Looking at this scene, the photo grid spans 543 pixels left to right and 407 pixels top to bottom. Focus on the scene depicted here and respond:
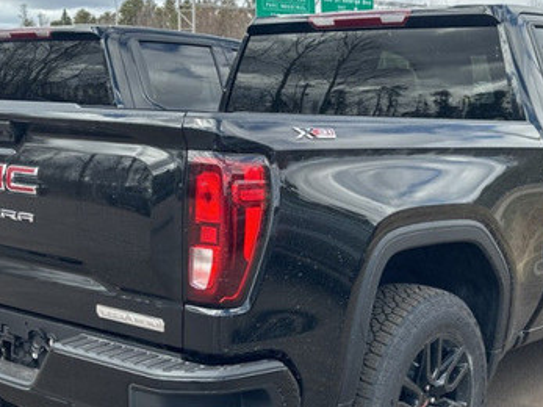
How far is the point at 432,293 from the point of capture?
10.2 feet

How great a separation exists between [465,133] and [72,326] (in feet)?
5.09

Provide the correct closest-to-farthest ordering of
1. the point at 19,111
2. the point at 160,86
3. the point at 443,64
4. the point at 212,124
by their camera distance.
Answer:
the point at 212,124 → the point at 19,111 → the point at 443,64 → the point at 160,86

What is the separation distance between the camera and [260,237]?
2.42 m

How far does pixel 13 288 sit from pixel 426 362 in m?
1.43

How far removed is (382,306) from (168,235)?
0.88m

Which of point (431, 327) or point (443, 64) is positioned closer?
point (431, 327)

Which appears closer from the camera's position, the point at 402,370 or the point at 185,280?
the point at 185,280

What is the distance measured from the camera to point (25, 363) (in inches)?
113

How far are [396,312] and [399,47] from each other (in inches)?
55.0

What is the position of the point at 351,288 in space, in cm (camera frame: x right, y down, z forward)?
(24, 26, 266)

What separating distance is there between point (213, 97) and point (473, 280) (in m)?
2.91

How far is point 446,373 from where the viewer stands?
3.13 m

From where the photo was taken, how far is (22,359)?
288 centimetres

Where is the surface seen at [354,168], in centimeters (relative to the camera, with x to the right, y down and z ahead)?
(26, -11, 272)

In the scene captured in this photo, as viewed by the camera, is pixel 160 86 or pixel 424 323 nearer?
pixel 424 323

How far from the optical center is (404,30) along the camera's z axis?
384 cm

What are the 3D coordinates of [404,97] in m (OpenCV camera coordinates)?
(0.58, -0.46, 3.82)

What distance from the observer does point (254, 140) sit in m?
2.42

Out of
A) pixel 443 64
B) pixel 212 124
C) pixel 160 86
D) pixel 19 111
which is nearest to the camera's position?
pixel 212 124

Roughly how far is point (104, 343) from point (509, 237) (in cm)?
163

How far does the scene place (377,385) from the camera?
110 inches

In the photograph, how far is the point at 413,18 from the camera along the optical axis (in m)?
3.80
